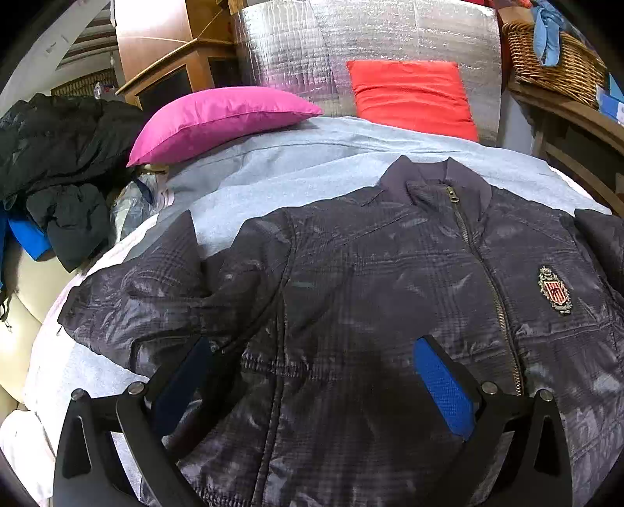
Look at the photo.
Question: Would the point at 215,135 be more than 87 centimeters from the camera in this shot? (yes/no)
Answer: no

Question: Would the point at 409,156 be more than 24 centimeters from the camera in this shot? (yes/no)
Answer: yes

Question: Would the point at 187,317 be more than 9 centimeters from the camera in this shot? (yes/no)
Answer: yes

